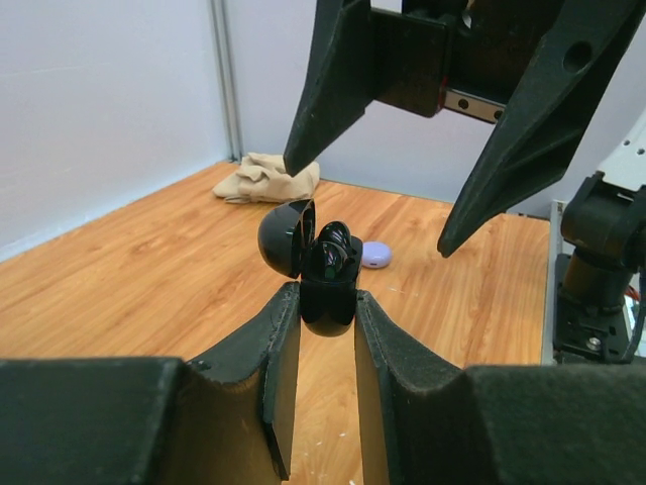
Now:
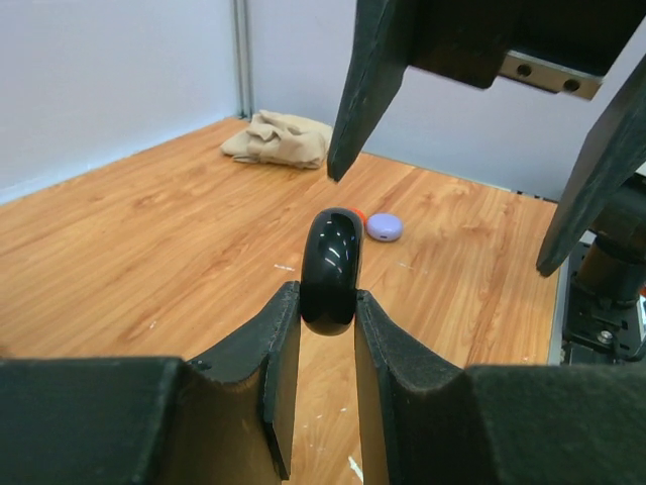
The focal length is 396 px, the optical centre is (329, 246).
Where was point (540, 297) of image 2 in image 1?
[529, 310]
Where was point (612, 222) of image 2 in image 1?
[587, 230]
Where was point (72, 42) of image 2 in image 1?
[68, 105]
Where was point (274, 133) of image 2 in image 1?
[262, 174]
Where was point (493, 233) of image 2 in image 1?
[479, 253]
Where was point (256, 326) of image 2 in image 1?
on the gripper
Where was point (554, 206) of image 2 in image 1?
[538, 222]
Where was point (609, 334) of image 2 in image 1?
[597, 341]
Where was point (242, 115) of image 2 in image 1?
[233, 159]
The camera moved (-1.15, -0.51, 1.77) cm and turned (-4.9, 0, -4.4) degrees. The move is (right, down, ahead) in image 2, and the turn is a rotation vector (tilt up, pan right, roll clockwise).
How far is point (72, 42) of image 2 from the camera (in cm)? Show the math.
Same point in image 1: (68, 105)
Lens distortion: small
Without the rotation = (68, 105) rotated by (4.9, 0, 4.4) degrees = (72, 45)
Disparity in y = 45 - 42 = 3 px, too small to triangulate
Depth by eye ≈ 59.0 cm
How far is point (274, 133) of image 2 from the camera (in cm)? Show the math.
Same point in image 1: (262, 174)
Lens distortion: small
Without the rotation = (262, 174) rotated by (4.9, 0, 4.4) degrees = (268, 133)
Disparity in x = 268 - 274 = -6 px, too small to triangulate
Depth by eye ≈ 67.8 cm
